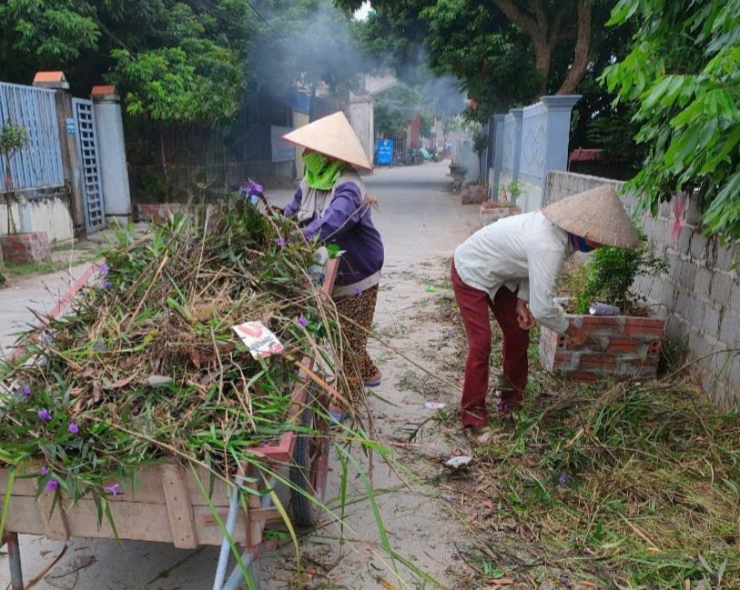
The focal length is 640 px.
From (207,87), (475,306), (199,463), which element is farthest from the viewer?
(207,87)

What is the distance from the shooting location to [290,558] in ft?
8.72

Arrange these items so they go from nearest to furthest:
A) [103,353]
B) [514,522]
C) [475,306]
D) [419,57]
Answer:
[103,353] → [514,522] → [475,306] → [419,57]

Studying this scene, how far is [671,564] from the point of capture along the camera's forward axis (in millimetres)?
2391

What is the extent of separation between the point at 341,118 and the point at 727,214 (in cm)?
209

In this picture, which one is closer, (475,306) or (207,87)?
(475,306)

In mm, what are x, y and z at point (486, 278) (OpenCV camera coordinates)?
(630, -89, 3480)

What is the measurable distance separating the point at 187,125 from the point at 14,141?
272 inches

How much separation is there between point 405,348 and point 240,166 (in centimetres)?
1563

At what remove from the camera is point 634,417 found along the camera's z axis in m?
3.27

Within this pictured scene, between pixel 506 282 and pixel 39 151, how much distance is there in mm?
8229

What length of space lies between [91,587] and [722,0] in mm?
3542

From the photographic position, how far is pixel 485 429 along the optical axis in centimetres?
358

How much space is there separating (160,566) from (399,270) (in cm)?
590

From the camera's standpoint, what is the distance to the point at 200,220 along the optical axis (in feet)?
9.48

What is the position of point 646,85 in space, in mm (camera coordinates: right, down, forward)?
(1412, -1069, 3287)

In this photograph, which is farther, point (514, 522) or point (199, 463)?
point (514, 522)

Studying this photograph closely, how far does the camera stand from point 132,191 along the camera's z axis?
13.2 m

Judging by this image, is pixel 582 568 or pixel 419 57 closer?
pixel 582 568

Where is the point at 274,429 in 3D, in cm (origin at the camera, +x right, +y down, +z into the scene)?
(-29, 41, 198)

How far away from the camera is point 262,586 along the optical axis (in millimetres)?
2482

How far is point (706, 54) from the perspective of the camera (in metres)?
2.76

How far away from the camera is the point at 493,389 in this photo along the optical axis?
4219 millimetres
